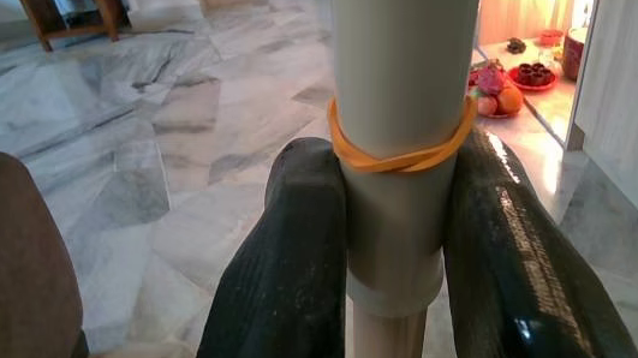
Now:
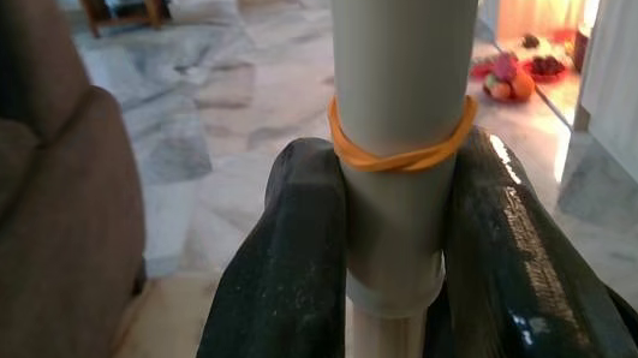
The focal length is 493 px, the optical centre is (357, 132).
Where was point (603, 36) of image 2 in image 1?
[600, 45]
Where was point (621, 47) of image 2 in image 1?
[621, 64]
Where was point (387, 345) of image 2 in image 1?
on the gripper
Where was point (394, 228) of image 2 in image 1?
on the gripper
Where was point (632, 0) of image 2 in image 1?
[633, 12]
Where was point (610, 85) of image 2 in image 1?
[609, 105]
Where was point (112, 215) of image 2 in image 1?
[27, 306]
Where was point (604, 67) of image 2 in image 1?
[601, 84]
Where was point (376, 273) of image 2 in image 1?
on the gripper
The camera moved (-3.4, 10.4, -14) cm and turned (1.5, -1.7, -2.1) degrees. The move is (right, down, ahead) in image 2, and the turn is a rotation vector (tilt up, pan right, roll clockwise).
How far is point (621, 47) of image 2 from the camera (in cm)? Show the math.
Same point in image 1: (621, 64)
Lens distortion: small
With the camera's turn undone = (621, 64) rotated by (-1.5, 1.7, 2.1) degrees = (641, 86)
Shift in y = 86 - 47 = 39 px
Pixels from centre = 86 - 132 = -46 px
Depth = (focal length * move down - pixels from centre * move ahead) / shift = (493 * 10.4 - (-46) * (-14)) / 39 = (5127.2 - 644) / 39 = 4483.2 / 39 = 115.0 cm
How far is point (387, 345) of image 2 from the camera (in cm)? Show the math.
Same point in image 1: it moves with the camera, so can't triangulate
Estimated depth: about 11.2 cm
